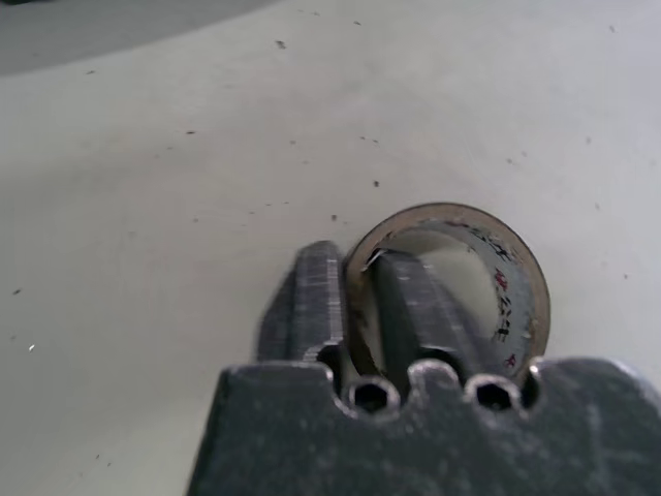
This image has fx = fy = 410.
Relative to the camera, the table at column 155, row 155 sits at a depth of 110 millimeters.
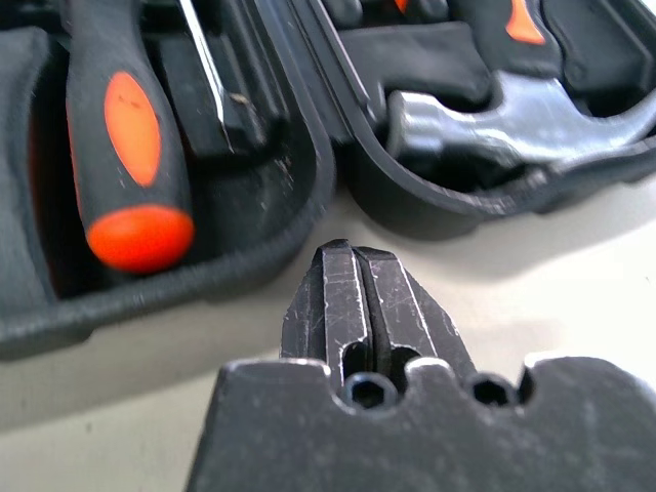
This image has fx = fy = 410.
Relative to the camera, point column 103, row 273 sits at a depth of 89 millimeters.
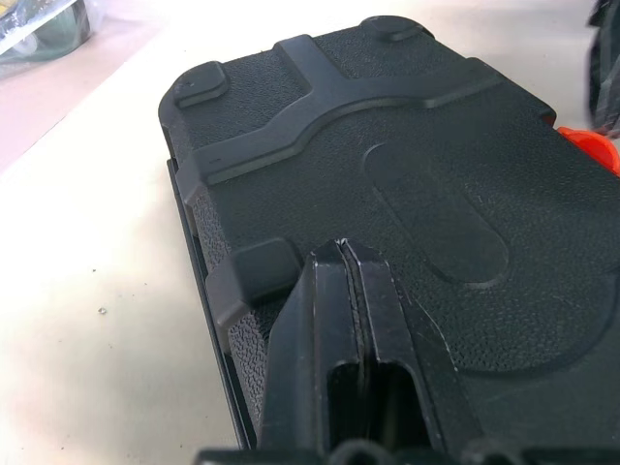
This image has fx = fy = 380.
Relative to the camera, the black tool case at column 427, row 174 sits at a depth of 126 millimeters.
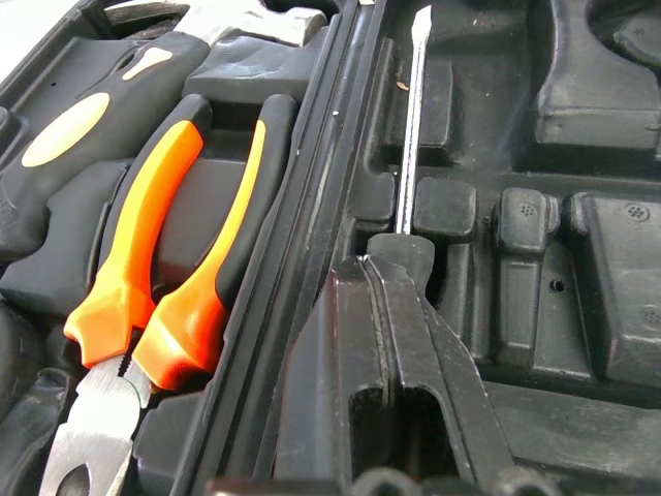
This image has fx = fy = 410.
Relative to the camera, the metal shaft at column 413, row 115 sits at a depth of 141 millimeters.
